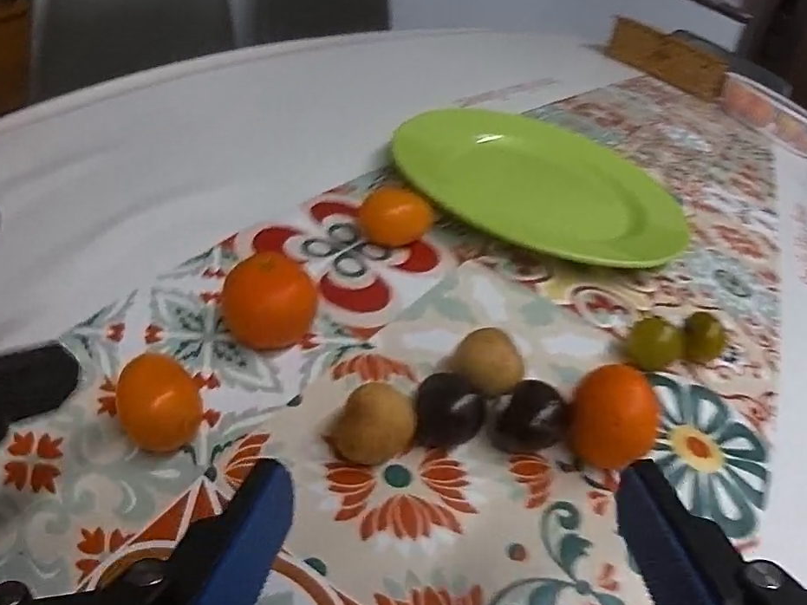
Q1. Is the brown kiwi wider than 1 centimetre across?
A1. Yes

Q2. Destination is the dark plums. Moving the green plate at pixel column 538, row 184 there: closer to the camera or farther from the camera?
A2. closer

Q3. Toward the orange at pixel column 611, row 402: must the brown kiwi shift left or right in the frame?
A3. right

